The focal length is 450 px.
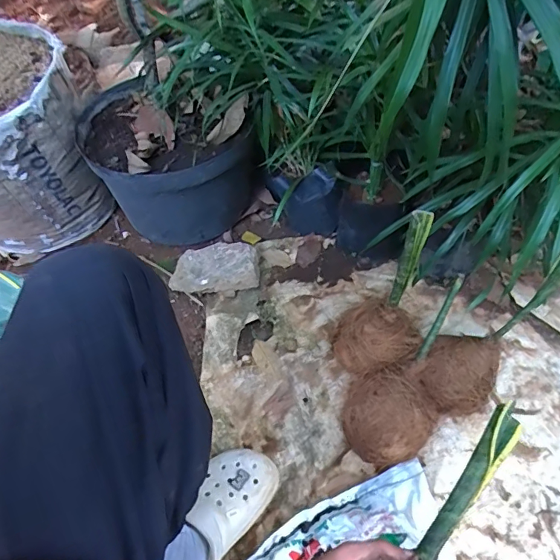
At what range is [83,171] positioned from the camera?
859 mm

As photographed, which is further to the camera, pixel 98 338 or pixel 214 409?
pixel 214 409

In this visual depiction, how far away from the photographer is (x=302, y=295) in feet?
2.706

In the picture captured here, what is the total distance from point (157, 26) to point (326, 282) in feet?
1.765

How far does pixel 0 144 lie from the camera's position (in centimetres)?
69.2

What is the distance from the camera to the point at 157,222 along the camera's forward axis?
2.825 ft

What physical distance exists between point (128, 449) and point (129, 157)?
1.982 feet

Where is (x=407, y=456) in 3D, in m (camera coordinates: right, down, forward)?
(0.174, 0.241, 0.611)

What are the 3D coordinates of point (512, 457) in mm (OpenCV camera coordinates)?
(334, 254, 642)

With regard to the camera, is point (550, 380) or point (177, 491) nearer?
point (177, 491)

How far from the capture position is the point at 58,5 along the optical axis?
3.974 feet

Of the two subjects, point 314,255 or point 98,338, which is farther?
point 314,255

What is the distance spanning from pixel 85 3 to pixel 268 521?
1.224 meters

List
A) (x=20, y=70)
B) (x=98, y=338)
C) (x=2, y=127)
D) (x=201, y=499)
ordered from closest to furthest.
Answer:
1. (x=98, y=338)
2. (x=201, y=499)
3. (x=2, y=127)
4. (x=20, y=70)

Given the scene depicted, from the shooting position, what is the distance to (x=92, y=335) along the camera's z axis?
1.085 ft

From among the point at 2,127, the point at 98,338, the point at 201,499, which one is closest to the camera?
the point at 98,338

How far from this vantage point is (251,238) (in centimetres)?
95.7

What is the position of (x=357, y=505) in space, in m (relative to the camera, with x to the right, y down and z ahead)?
(0.108, 0.311, 0.617)

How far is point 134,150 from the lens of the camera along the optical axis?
82.3cm

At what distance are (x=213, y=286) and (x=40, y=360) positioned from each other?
502 millimetres

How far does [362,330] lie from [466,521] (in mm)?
293

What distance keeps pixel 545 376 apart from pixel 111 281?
0.685 meters

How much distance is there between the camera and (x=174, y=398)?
0.432m
